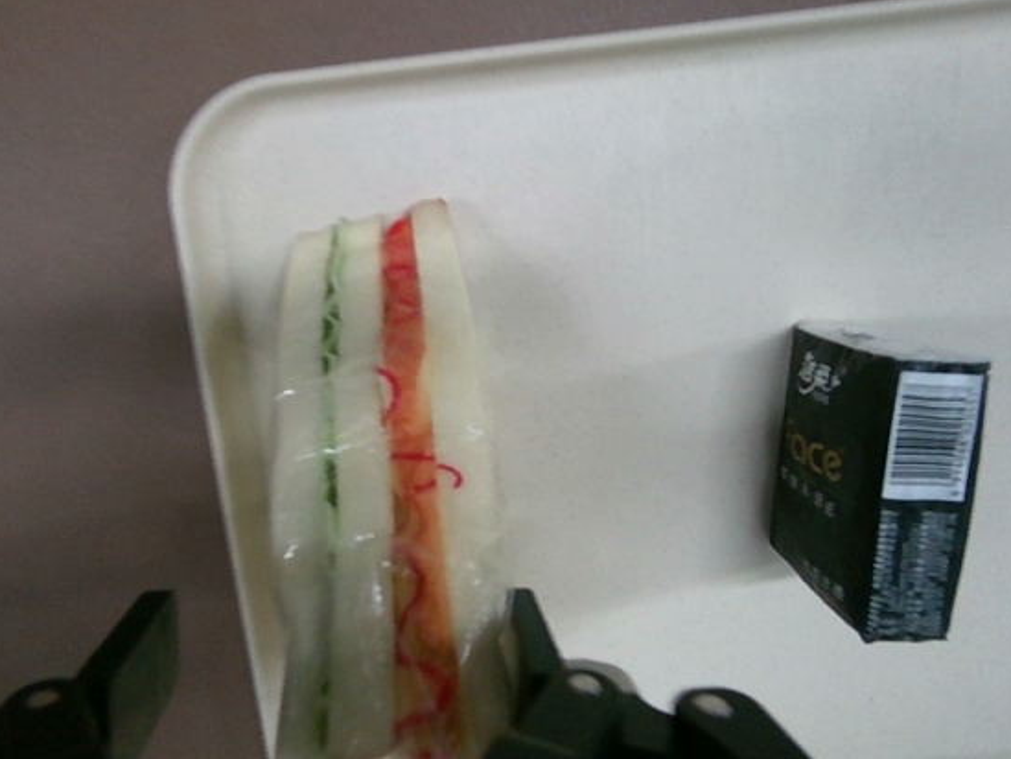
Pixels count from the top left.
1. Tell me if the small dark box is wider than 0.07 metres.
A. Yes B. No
B
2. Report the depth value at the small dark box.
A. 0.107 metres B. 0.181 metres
B
